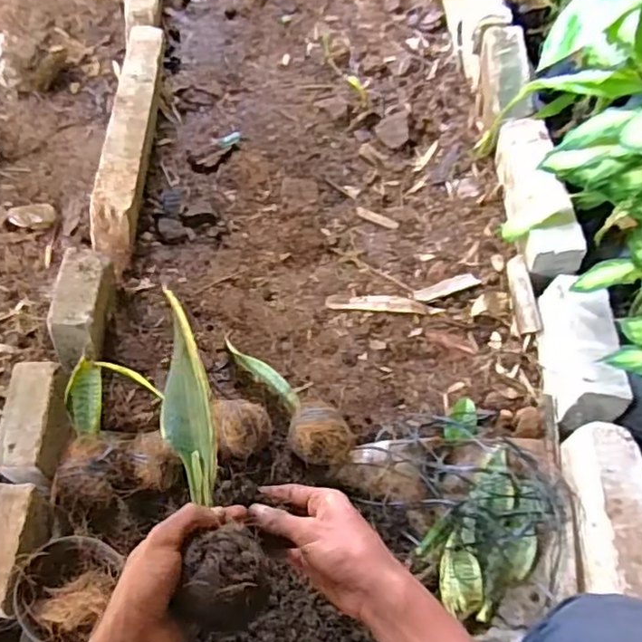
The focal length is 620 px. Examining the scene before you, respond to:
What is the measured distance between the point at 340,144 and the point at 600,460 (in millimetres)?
933

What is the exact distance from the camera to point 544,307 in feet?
3.97

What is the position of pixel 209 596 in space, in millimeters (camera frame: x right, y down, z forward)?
(-79, 197, 414)

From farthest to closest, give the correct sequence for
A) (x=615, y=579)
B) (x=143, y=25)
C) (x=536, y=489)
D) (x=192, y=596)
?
(x=143, y=25)
(x=536, y=489)
(x=615, y=579)
(x=192, y=596)

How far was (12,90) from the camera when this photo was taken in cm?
152.4

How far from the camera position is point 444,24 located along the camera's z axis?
192.0cm

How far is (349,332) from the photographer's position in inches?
48.90

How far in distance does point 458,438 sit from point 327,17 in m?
1.32

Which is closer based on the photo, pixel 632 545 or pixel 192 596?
pixel 192 596

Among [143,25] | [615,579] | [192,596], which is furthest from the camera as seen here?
[143,25]

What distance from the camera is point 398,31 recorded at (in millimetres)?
1888

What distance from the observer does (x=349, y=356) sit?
1.21m

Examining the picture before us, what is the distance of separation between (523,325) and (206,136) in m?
0.83

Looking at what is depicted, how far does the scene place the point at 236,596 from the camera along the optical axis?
0.42 m

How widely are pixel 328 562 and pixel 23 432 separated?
60.3cm

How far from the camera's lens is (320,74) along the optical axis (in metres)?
1.73

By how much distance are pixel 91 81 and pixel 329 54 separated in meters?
0.62

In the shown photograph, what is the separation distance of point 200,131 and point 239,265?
417 mm

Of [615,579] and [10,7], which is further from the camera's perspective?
[10,7]

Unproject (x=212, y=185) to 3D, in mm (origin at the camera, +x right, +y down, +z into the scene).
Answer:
(-255, -299, 1438)

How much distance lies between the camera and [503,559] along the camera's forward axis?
971 mm

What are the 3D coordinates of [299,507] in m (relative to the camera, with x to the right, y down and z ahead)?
(-0.020, 0.164, 0.527)
